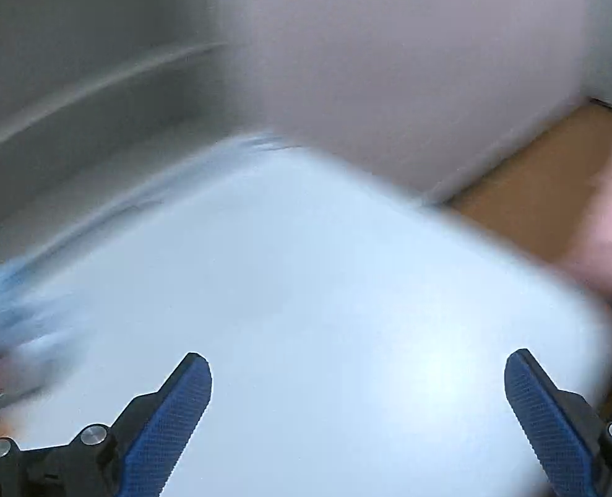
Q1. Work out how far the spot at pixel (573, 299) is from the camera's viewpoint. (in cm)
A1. approximately 21.3 centimetres

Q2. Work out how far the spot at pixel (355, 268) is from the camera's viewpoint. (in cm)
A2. approximately 26.7 centimetres

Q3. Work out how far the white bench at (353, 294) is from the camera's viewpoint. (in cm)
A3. approximately 25.0 centimetres

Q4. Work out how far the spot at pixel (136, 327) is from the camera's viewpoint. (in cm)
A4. approximately 25.1 centimetres

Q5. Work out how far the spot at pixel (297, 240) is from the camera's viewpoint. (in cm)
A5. approximately 29.7 centimetres

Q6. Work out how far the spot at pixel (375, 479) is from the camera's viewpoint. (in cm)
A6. approximately 16.0 centimetres

